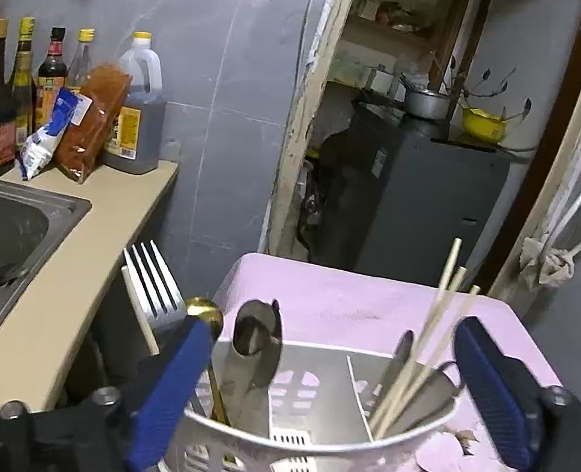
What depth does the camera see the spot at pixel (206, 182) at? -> 29.6 inches
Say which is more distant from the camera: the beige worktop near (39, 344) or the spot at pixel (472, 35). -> The spot at pixel (472, 35)
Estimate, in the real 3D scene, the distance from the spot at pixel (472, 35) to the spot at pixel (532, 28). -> 19.3 inches
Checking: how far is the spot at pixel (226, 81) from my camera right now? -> 25.6 inches
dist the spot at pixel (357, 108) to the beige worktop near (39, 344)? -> 57.9 inches
